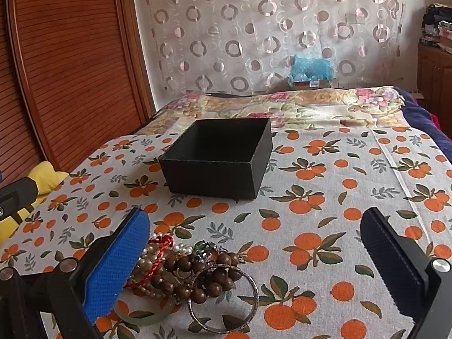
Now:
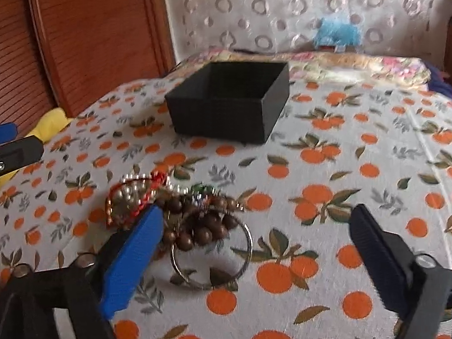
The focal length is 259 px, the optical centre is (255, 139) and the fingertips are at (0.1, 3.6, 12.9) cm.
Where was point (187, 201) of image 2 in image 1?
[195, 260]
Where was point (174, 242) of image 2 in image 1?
[190, 298]
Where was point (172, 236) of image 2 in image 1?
[186, 291]
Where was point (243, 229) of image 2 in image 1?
[247, 279]
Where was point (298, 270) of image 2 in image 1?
[299, 309]
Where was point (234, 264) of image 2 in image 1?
[242, 310]
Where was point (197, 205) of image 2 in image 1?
[204, 262]
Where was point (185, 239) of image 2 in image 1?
[199, 294]
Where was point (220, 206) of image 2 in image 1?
[226, 262]
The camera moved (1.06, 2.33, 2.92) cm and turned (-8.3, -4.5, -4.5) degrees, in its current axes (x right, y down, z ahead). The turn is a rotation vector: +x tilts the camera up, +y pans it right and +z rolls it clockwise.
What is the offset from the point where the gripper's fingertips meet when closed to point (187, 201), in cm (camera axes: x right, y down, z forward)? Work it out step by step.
In image 1: (195, 260)
Lens distortion: too large to triangulate
Estimated depth ≈ 19.9 cm
Right of the camera ≈ -5.5 cm
Down from the camera ≈ 5.0 cm
Offset = (right, down, depth) - fingertips = (-5.5, 5.0, 19.9) - (0.1, 3.6, 12.9) = (-5.6, 1.4, 7.0) cm
Between the fingers? no
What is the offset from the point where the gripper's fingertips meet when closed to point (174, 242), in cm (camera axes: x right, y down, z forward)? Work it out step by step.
In image 1: (190, 298)
Lens distortion: too large to triangulate
Estimated depth ≈ 18.6 cm
Right of the camera ≈ -6.4 cm
Down from the camera ≈ 8.2 cm
Offset = (right, down, depth) - fingertips = (-6.4, 8.2, 18.6) - (0.1, 3.6, 12.9) = (-6.5, 4.6, 5.7) cm
Between the fingers? no
